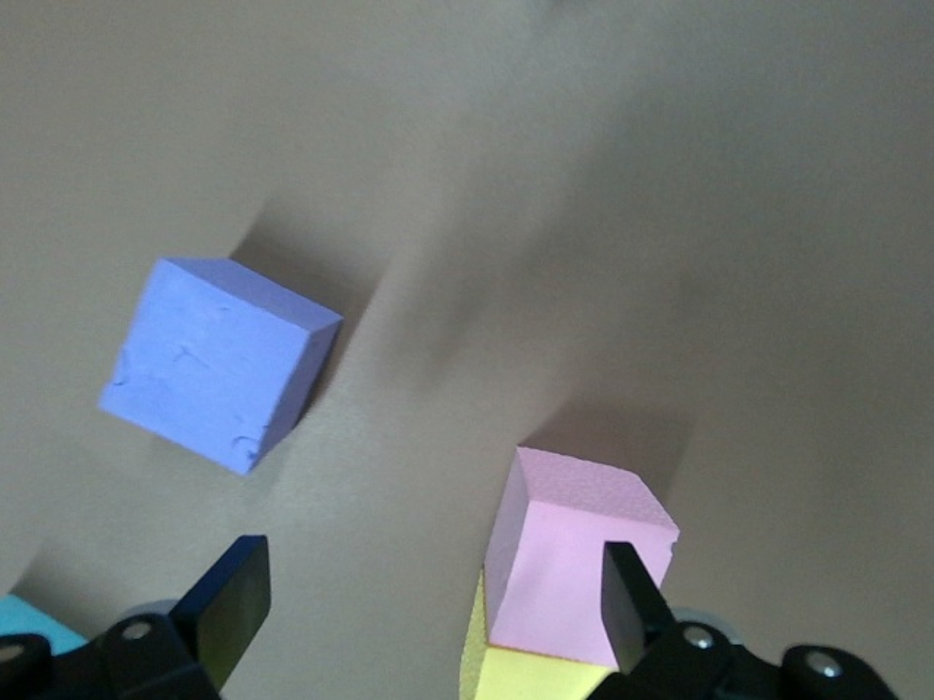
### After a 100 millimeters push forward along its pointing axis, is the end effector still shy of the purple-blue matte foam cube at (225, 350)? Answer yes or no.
no

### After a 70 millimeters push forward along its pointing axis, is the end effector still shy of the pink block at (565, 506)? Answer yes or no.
no

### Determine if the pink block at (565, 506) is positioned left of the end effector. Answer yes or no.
no

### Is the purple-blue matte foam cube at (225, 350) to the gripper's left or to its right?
left

